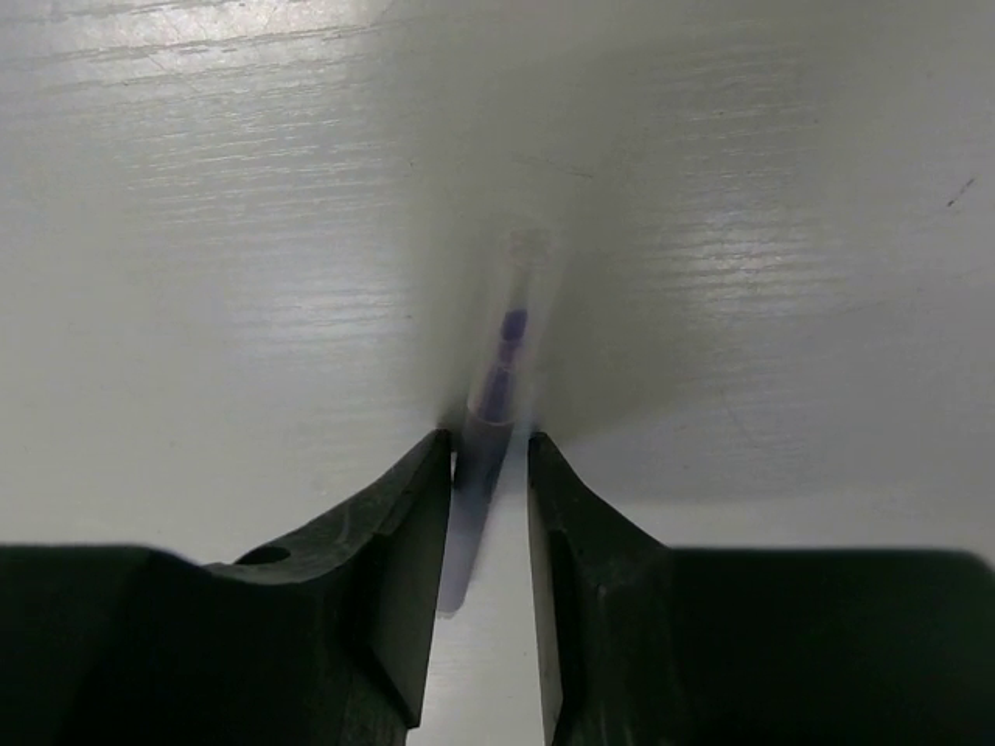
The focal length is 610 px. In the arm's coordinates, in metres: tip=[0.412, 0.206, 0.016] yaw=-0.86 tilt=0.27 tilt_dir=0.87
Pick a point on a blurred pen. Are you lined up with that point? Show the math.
Blurred pen: at (493, 387)
Where the gripper would land: (487, 447)
Gap right in the image ~ 0.002 m
Gap up in the image ~ 0.019 m
Image right, in the arm's axes = (cos(yaw), sin(yaw)) = (cos(-0.86), sin(-0.86)) = (0.652, -0.758)
Image up, in the arm's axes = (-sin(yaw), cos(yaw)) = (0.758, 0.652)
Move = gap right * image right + gap up * image up = 0.002 * (0.652, -0.758) + 0.019 * (0.758, 0.652) = (0.016, 0.011) m
New position = tip + move = (0.412, 0.206) + (0.016, 0.011) = (0.428, 0.217) m
Distance to move = sqrt(0.016**2 + 0.011**2) = 0.019 m
Lined up (within 0.02 m)? 0.019 < 0.02, so yes
